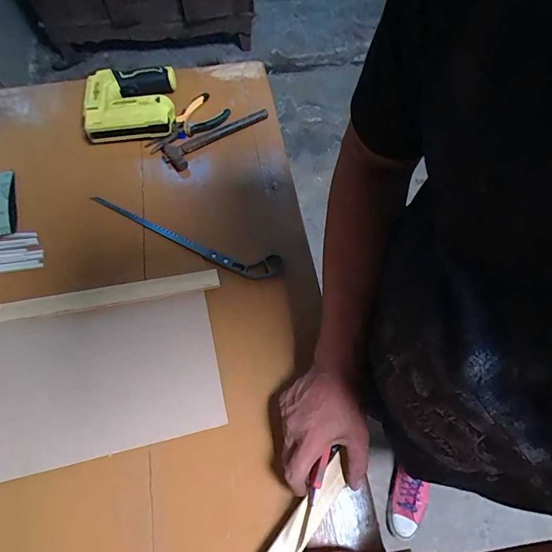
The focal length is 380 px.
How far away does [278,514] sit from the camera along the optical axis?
43.3 centimetres

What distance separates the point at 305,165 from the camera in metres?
1.67

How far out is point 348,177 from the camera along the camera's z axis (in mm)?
413

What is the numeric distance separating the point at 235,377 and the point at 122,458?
0.16m

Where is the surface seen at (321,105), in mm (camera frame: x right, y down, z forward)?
(217, -821, 1841)

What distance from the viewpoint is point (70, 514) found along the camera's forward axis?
16.44 inches

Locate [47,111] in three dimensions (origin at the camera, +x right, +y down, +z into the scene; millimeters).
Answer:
(-432, -311, 722)

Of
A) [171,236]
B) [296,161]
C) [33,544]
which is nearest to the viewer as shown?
[33,544]

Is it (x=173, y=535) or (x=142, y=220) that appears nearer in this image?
(x=173, y=535)

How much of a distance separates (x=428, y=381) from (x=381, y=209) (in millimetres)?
205

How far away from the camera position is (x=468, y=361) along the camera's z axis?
0.24m

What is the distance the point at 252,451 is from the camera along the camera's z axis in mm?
458

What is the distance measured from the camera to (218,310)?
1.757 feet

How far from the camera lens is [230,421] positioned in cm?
47.0

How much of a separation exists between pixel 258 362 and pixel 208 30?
1781 mm

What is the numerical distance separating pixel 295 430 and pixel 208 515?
0.14m

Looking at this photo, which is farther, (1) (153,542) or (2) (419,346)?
(1) (153,542)

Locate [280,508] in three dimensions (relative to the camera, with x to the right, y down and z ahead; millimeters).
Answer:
(5, 265, 435)

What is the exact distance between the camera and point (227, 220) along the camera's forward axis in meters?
0.73

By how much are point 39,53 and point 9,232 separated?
159.3cm

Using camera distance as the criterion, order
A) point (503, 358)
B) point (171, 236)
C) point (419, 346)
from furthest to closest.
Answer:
point (171, 236) > point (419, 346) > point (503, 358)

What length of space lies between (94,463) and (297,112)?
5.647 ft

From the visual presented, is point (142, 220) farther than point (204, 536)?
Yes
